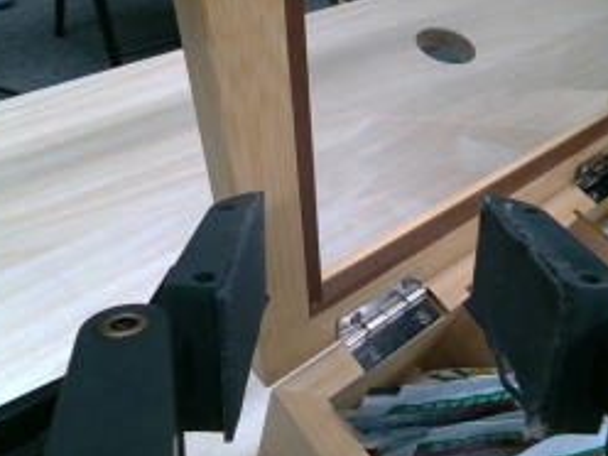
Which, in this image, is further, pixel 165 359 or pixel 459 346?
pixel 459 346

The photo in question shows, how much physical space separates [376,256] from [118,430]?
0.126 m

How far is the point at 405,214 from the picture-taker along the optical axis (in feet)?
0.596

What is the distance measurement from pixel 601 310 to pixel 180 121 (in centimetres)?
29.6

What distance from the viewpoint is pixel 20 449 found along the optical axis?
6.6 cm

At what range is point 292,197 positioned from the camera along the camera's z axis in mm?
131

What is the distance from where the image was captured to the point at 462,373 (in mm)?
191

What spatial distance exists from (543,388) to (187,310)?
0.172 ft

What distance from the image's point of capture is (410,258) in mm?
180

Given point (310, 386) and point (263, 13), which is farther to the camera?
point (310, 386)

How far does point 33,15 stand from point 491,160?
1509mm

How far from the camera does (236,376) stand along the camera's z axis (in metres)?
0.083

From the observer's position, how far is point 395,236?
17.9cm

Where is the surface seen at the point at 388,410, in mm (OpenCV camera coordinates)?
(24, 52, 153)

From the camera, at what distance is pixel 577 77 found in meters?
0.214

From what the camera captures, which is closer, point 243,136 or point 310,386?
point 243,136

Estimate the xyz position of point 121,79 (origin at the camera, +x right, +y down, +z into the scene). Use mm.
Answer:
(-119, -97, 348)
